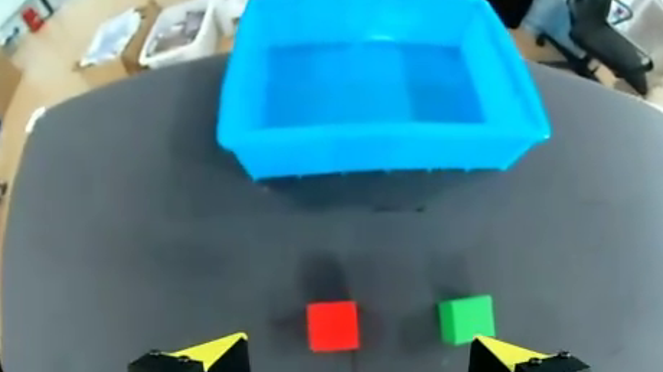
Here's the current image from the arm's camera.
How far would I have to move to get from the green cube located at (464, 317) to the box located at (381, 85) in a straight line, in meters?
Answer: 0.212 m
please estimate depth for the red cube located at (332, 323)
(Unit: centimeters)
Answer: 18.4 cm
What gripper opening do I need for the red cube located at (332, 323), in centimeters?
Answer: 3.2 cm
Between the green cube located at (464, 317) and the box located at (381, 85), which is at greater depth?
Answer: the box
